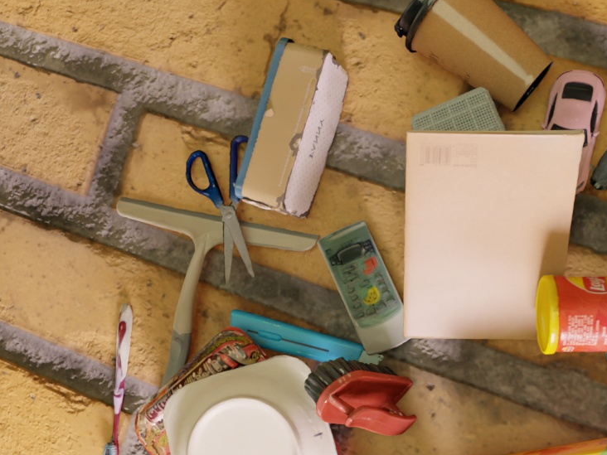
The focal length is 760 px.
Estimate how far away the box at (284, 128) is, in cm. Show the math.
Edge pixels: (318, 48), (269, 210)
Real size parallel to the image plane ~ 17.4 cm
Apparent size = sqrt((318 - 269)**2 + (210 - 48)**2) = 169 px
Distance = focal length * real size / apparent size = 760 * 17.4 / 169 = 78.2 cm
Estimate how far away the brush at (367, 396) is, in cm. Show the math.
Edge pixels: (307, 393), (414, 415)
Real size parallel to the image plane ~ 10.3 cm
Apparent size = sqrt((414 - 307)**2 + (415 - 393)**2) = 109 px
Distance = focal length * real size / apparent size = 760 * 10.3 / 109 = 71.8 cm
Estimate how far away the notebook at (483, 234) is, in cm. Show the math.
Edge pixels: (493, 132), (493, 339)
Real size parallel to the image plane ~ 18.9 cm
Apparent size = 339 - 132 = 207 px
Distance = focal length * real size / apparent size = 760 * 18.9 / 207 = 69.4 cm
